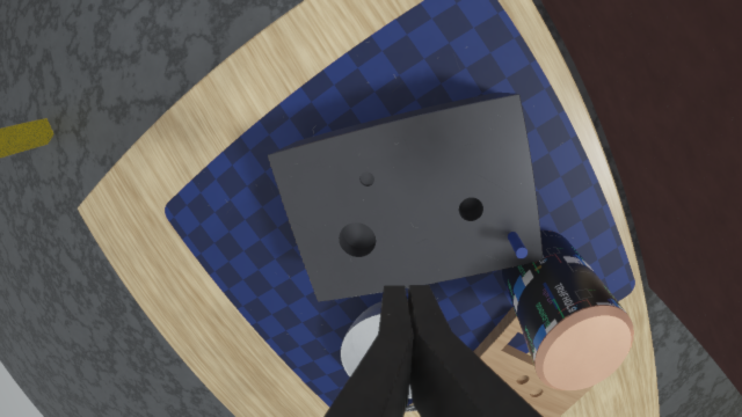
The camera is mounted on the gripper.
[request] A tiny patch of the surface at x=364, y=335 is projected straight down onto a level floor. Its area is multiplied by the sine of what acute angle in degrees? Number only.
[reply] 90
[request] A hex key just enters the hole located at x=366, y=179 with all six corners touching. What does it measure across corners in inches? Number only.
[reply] 0.4
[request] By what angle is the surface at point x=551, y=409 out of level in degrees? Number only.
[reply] 0
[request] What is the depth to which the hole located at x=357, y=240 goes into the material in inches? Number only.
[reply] 0.5
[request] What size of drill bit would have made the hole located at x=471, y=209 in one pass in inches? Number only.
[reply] 0.6
